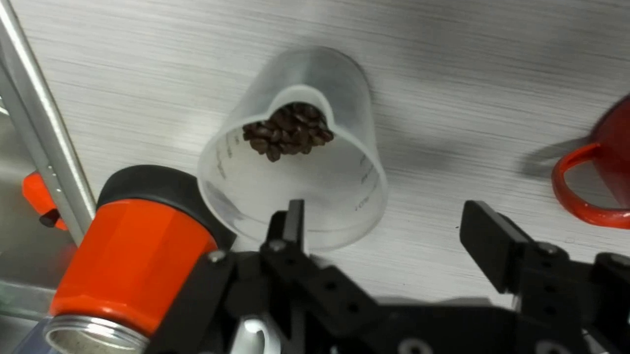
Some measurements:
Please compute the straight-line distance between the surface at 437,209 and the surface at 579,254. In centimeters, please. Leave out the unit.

12.5

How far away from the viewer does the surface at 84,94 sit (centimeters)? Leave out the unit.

23.9

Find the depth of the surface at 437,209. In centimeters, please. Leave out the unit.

27.0

